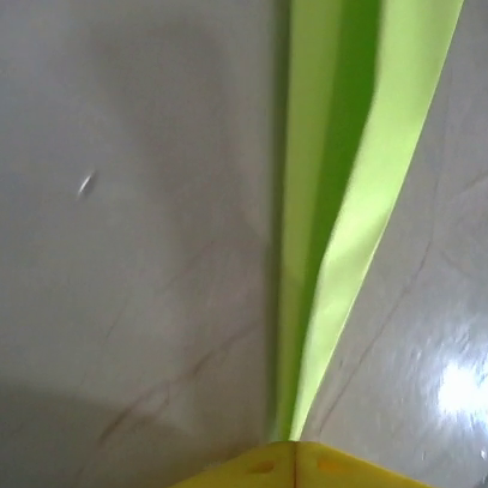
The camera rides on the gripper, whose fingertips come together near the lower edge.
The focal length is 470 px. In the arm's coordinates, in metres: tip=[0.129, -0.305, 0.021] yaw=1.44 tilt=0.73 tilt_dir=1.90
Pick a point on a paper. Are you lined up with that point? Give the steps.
Paper: at (367, 59)
Spot straight below the gripper: (275, 455)
Error right in the image ≈ 0.019 m
Error up in the image ≈ 0.079 m
Image right, in the arm's axes = (cos(yaw), sin(yaw)) = (cos(1.44), sin(1.44)) = (0.130, 0.991)
Image up, in the arm's axes = (-sin(yaw), cos(yaw)) = (-0.991, 0.130)
Move = error right × image right + error up × image up = 0.019 × (0.130, 0.991) + 0.079 × (-0.991, 0.130) = (-0.076, 0.029) m
Target = tip + move = (0.129, -0.305) + (-0.076, 0.029) = (0.053, -0.276) m
Length of the move = √((-0.076)² + 0.029²) = 0.081 m
Lined up (within 0.02 m)? 0.081 ≥ 0.02, so no
